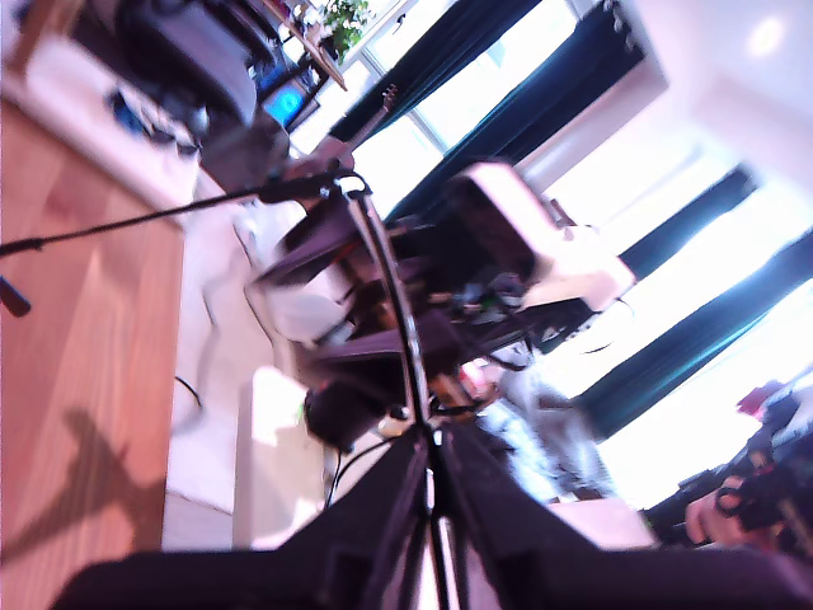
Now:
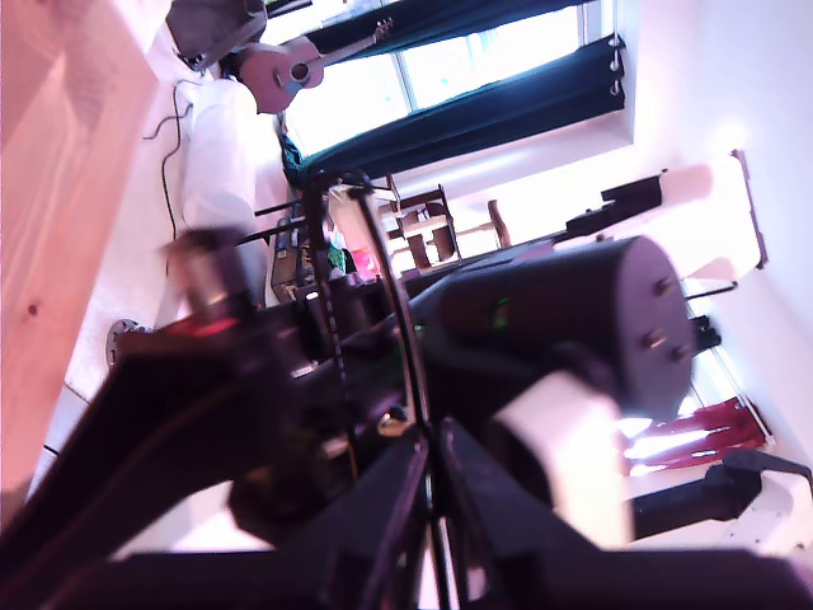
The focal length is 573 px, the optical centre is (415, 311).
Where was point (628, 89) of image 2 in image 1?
[641, 39]
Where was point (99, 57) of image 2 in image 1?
[127, 237]
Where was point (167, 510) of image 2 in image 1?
moved
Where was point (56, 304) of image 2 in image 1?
[142, 441]
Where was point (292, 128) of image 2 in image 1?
hidden
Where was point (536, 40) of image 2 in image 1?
[533, 38]
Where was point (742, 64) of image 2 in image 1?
out of view
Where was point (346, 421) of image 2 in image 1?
moved
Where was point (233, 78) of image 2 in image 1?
[278, 198]
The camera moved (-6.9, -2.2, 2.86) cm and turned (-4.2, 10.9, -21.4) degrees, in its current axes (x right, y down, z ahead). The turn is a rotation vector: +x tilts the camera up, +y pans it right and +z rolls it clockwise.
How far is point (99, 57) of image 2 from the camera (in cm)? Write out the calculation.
Match in image 1: (127, 237)
Lens distortion: small
Corrected for the turn = (127, 237) rotated by (4.2, -10.9, 21.4) degrees = (34, 46)
Parallax in x = 34 − 99 = -65 px
Pixels from centre = 34 − 415 = -381 px
Depth = (focal length × move right − pixels from centre × move ahead) / parallax = (573 × (-6.9) − (-381) × 2.86) / (-65) = (-3953.7 − (-1089.66)) / (-65) = -2864.04 / (-65) = 44.1 cm
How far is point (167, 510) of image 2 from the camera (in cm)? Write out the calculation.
Match in image 1: it moved, so can't triangulate
Depth ≈ 13.3 cm
